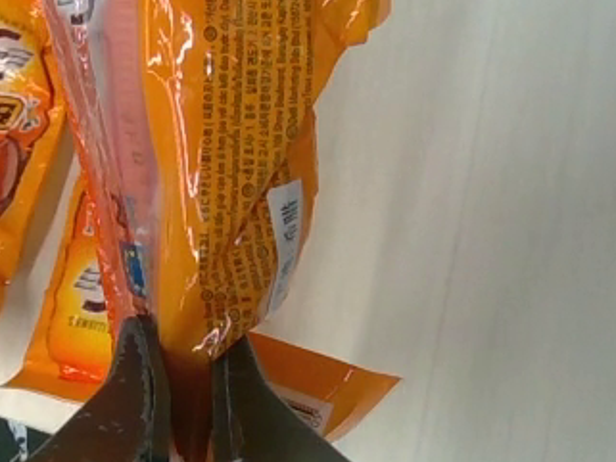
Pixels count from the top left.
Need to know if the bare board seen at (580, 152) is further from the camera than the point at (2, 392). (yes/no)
no

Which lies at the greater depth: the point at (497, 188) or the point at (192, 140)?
point at (497, 188)

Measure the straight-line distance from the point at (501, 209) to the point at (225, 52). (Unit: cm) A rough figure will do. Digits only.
14

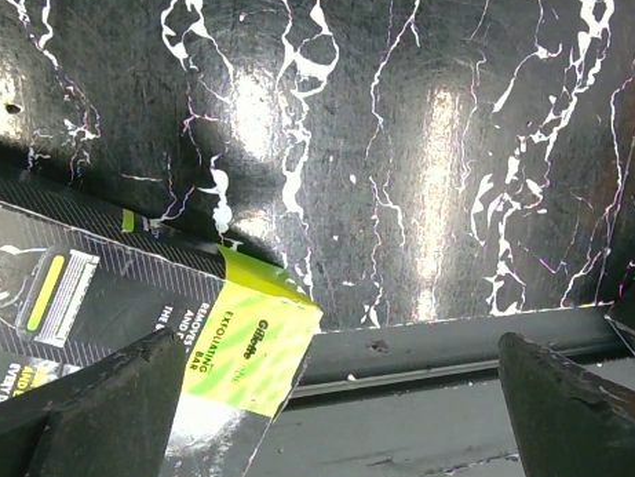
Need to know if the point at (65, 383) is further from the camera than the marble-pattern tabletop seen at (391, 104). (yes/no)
no

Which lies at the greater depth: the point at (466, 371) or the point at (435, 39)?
point at (466, 371)

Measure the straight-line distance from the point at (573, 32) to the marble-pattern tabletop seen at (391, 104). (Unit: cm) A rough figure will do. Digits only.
11

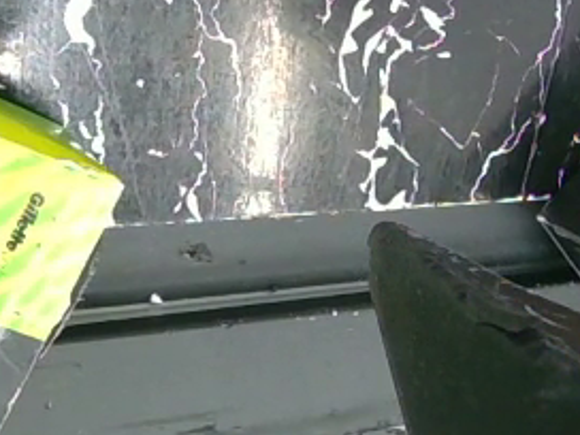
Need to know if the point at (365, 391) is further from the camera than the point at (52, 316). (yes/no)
yes

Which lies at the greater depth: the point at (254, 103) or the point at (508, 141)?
point at (508, 141)

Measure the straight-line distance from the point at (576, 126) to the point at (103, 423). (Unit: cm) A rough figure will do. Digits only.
24

